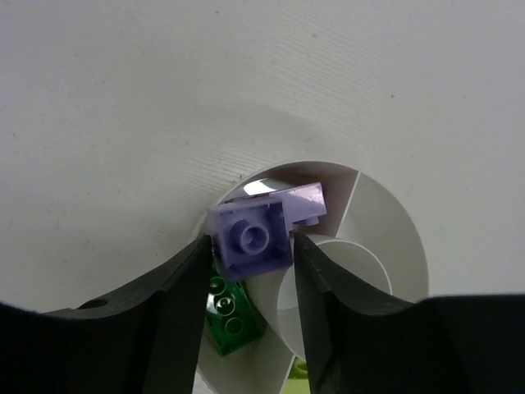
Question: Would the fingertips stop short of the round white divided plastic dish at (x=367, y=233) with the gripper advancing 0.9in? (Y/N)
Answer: Y

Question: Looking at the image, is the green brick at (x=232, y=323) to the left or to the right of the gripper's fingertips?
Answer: left

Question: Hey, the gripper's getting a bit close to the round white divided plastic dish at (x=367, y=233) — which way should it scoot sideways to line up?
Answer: right

